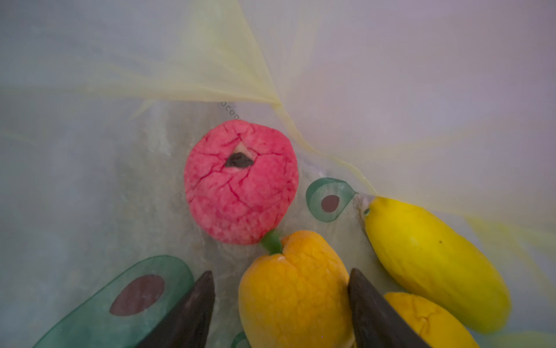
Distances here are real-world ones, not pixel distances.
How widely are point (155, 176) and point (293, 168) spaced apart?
0.318 feet

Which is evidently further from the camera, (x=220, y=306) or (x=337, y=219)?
(x=337, y=219)

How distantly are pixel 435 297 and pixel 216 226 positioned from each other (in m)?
0.148

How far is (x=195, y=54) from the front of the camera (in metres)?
0.175

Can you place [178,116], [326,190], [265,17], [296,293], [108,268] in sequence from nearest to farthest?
[296,293], [108,268], [178,116], [326,190], [265,17]

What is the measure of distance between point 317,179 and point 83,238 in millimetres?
164

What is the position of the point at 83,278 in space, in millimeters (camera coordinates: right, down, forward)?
(-109, 57, 108)

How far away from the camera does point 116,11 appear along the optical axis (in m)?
0.163

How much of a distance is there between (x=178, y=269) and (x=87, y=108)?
0.120m

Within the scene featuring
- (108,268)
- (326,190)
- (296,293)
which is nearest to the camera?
(296,293)

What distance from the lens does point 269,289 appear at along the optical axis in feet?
0.285

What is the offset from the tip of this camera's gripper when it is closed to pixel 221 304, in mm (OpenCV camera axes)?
(-36, 31, 31)

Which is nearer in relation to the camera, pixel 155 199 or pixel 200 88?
pixel 155 199

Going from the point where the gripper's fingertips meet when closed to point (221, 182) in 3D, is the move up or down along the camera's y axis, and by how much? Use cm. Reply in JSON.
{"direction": "up", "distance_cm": 4.4}

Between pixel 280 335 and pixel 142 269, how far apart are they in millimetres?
92

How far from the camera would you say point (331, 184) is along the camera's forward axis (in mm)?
180

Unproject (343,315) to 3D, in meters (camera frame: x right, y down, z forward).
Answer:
(0.028, 0.059, 0.085)

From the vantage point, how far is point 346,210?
176 millimetres

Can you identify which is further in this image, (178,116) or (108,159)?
(178,116)

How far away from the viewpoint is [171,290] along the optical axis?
11.9 centimetres

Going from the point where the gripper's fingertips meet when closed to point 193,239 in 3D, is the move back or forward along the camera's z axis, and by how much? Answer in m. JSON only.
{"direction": "forward", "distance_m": 0.037}

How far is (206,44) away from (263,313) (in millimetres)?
204

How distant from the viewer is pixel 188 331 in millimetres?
70

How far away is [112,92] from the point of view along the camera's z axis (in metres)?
0.143

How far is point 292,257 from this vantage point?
0.311 ft

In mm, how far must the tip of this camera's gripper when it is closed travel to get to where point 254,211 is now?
33

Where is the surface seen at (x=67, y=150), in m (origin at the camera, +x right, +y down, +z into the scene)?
(-0.135, -0.011, 0.124)
